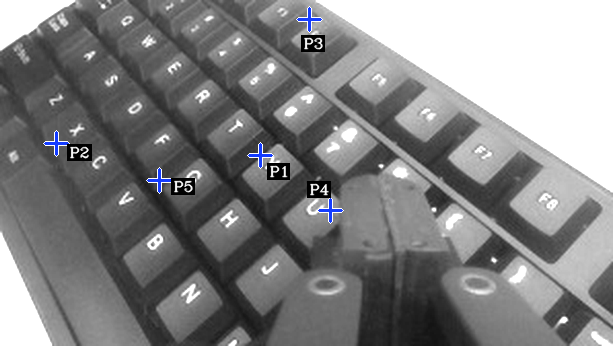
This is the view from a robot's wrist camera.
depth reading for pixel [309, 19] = 0.153 meters
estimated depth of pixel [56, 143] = 0.152 meters
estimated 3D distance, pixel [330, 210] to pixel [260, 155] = 0.031 meters
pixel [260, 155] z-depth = 0.133 meters
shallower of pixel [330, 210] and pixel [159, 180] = pixel [330, 210]
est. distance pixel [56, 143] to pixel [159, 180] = 0.044 meters
